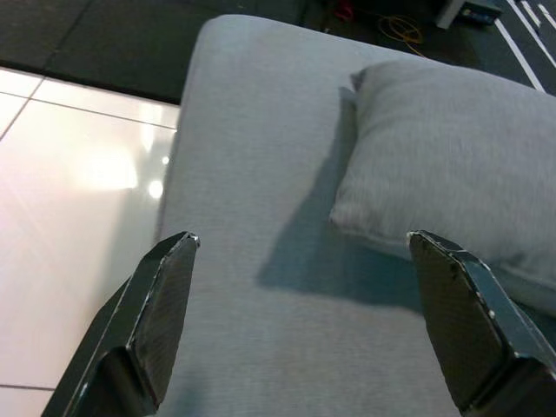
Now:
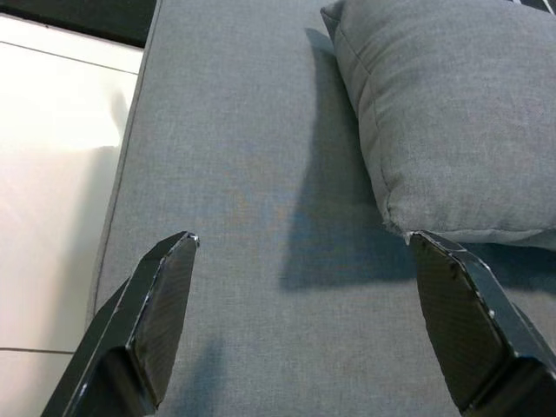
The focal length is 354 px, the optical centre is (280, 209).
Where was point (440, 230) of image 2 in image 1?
hidden
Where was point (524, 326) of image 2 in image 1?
on the gripper
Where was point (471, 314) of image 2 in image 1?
on the gripper
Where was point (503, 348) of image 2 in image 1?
on the gripper
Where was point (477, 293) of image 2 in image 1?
on the gripper
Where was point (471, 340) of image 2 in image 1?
on the gripper
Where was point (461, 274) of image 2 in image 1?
on the gripper
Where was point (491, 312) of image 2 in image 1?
on the gripper
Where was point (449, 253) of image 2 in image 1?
on the gripper
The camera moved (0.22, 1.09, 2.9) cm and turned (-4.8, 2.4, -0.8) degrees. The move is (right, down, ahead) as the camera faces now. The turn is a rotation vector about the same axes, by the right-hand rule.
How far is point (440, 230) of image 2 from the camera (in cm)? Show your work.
Match in image 1: hidden, so can't triangulate
Depth ≈ 20.8 cm
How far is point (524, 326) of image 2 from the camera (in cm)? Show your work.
Match in image 1: it moves with the camera, so can't triangulate
Depth ≈ 7.1 cm
